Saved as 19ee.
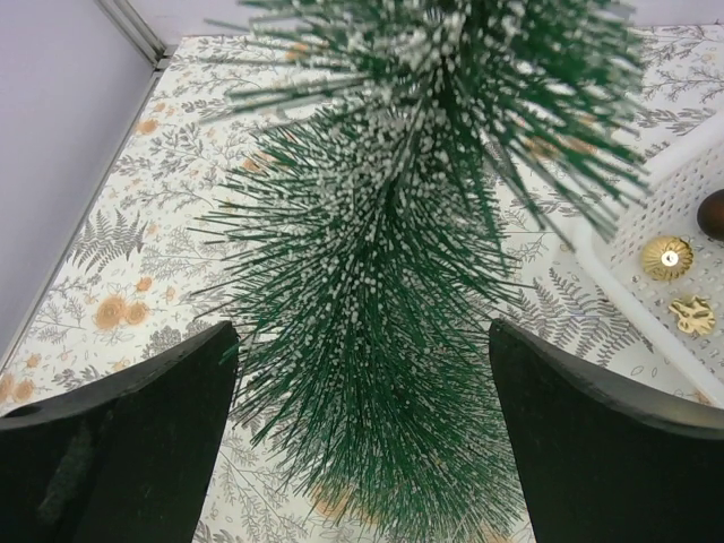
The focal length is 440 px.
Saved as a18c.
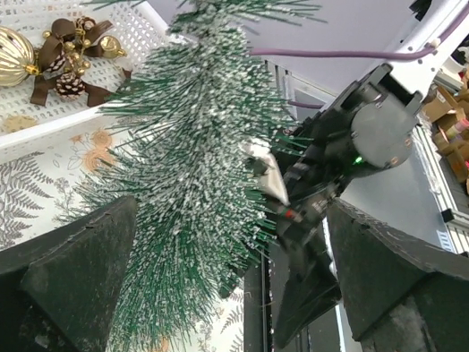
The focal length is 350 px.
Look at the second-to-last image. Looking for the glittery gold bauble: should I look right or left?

Right.

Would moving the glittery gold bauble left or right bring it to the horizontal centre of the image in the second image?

Right.

